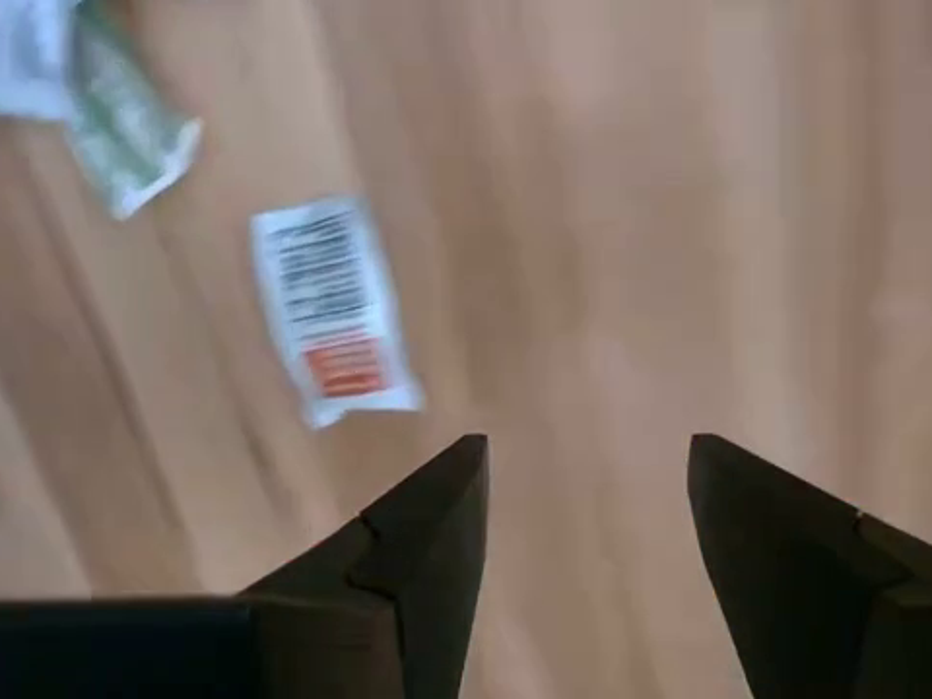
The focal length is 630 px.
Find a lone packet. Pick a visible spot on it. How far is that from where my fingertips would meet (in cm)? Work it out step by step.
Where the fingertips would meet: at (598, 456), depth ~ 10.9 cm
Lone packet: at (336, 309), depth ~ 16.8 cm
Ahead = object depth - fingertip depth = 16.8 - 10.9 = 5.9 cm
Right of the fingertips ~ -6.4 cm
Down from the fingertips ~ -2.9 cm
Straight-line distance = sqrt(ahead**2 + right**2 + down**2) = sqrt(5.9**2 + (-6.4)**2 + (-2.9)**2) = 9.2 cm
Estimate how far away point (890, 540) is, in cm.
6.7
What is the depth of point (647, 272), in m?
0.155
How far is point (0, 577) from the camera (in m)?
0.214
